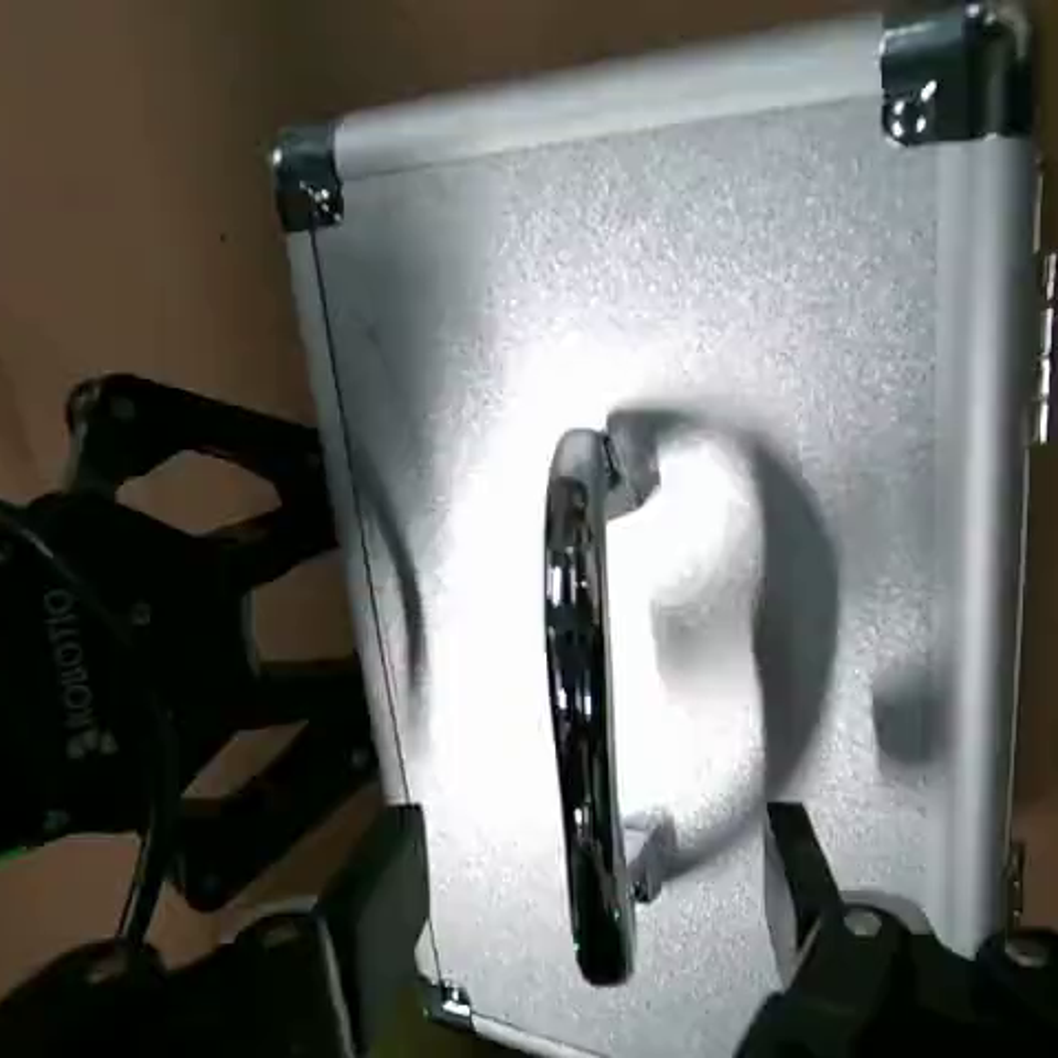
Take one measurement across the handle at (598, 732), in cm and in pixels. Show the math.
Actual size: about 10.5 cm
Endpoints: (596, 984), (602, 430)
Apparent size = sqrt((602 - 596)^2 + (984 - 430)^2) = 554 px
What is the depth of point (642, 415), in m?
0.17
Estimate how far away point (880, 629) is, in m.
0.17
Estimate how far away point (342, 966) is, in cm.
10.8
